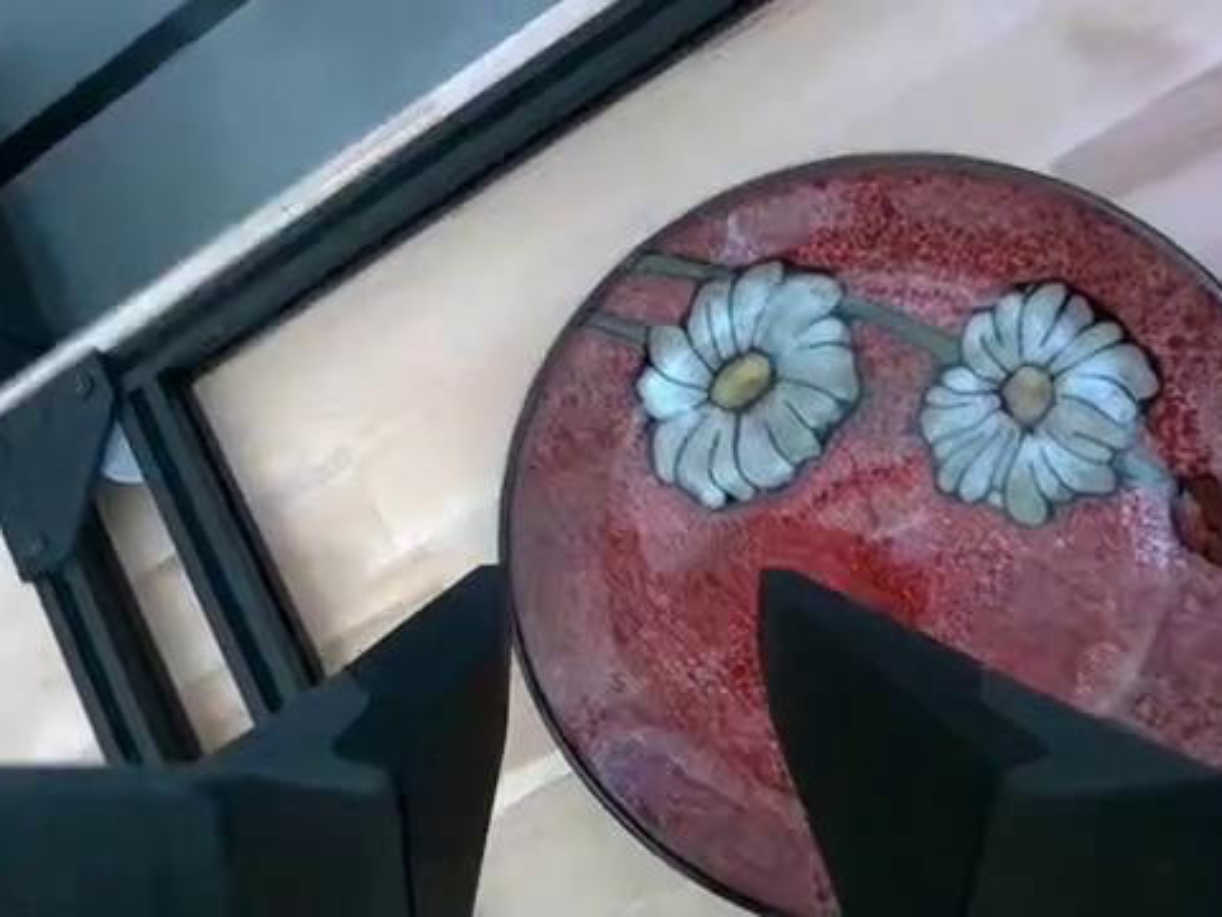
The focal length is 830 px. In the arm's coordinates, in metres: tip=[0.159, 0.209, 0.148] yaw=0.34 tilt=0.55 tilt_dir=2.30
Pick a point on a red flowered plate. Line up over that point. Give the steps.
Red flowered plate: pixel (907, 385)
Spot straight below the gripper: (715, 601)
Error right in the image ~ 0.058 m
Error up in the image ~ 0.062 m
Image right, in the arm's axes = (cos(yaw), sin(yaw)) = (cos(0.34), sin(0.34)) = (0.943, 0.333)
Image up, in the arm's axes = (-sin(yaw), cos(yaw)) = (-0.333, 0.943)
Move = error right * image right + error up * image up = 0.058 * (0.943, 0.333) + 0.062 * (-0.333, 0.943) = (0.034, 0.078) m
Goal = tip + move = (0.159, 0.209) + (0.034, 0.078) = (0.193, 0.287) m
Length of the move = sqrt(0.034**2 + 0.078**2) = 0.085 m
Lined up before the move (within 0.02 m)? 0.085 >= 0.02, so no
